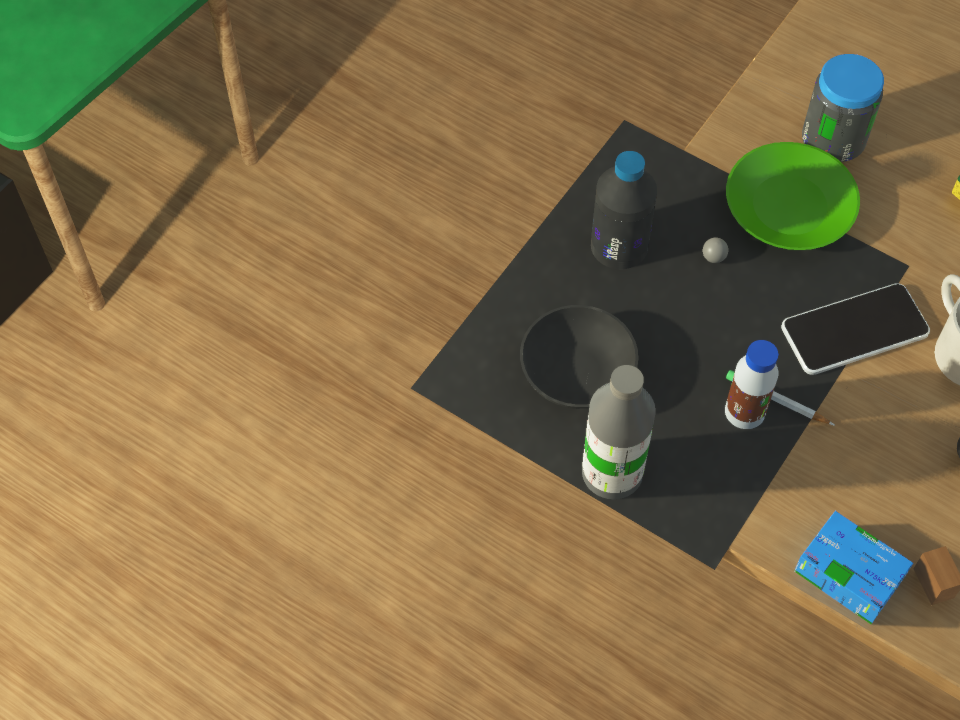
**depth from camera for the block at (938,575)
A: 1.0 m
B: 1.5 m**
B

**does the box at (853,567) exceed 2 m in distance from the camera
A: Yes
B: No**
B

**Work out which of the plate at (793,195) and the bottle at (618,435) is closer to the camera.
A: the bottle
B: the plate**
A

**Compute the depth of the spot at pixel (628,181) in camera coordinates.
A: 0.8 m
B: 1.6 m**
B

